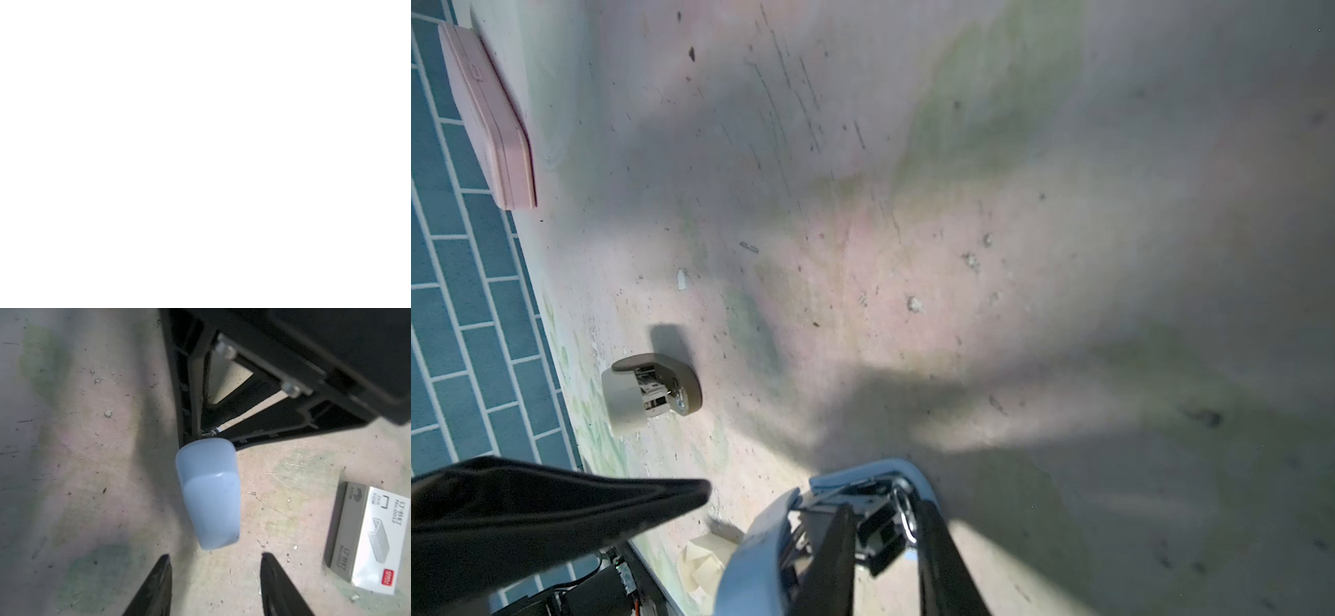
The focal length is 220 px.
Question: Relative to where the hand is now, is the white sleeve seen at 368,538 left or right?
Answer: right

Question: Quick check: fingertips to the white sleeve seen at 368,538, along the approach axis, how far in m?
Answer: 0.030

